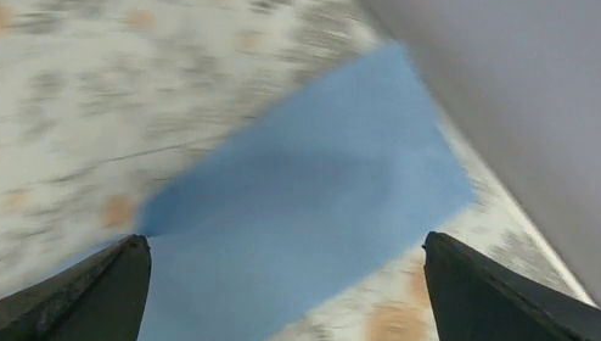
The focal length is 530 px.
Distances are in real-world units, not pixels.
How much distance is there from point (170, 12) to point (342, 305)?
0.228m

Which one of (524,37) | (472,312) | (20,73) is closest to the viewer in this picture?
(472,312)

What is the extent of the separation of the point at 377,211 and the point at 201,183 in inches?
4.59

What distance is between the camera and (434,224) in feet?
1.128

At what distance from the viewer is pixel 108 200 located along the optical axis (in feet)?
1.112

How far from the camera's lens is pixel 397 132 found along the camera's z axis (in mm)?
353

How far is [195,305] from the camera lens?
1.082ft

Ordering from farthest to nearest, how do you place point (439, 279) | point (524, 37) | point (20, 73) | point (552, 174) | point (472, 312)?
point (20, 73) > point (552, 174) > point (524, 37) > point (439, 279) > point (472, 312)

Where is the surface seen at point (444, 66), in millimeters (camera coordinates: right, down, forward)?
(95, -69, 352)

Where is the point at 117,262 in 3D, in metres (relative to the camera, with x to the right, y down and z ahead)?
(-0.043, 0.021, 0.121)

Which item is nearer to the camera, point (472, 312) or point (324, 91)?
point (472, 312)

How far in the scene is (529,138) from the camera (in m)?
0.324

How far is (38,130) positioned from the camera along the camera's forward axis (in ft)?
1.133

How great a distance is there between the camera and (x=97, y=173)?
342 millimetres

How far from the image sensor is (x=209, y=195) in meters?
0.342

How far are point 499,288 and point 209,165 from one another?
265 millimetres

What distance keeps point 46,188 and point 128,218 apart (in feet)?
0.189

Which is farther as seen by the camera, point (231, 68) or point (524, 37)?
point (231, 68)

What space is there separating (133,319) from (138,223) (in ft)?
0.690

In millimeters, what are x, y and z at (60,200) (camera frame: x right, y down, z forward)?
(-157, 19, 338)

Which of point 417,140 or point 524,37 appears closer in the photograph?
point 524,37

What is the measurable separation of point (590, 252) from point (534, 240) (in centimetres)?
3.4

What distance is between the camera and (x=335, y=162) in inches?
13.71
